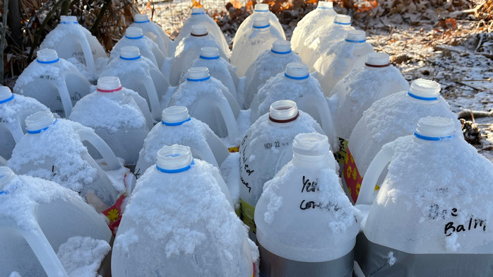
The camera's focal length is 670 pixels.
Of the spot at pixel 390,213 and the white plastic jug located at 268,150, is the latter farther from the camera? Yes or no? yes
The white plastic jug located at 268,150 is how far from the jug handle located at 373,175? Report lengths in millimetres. about 128 millimetres
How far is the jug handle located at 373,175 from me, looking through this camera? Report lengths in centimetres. about 77.3 centimetres
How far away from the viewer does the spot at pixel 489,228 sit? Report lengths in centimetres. about 69.5 centimetres
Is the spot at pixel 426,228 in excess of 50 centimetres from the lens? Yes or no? yes
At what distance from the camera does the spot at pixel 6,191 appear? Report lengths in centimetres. about 67.1 centimetres
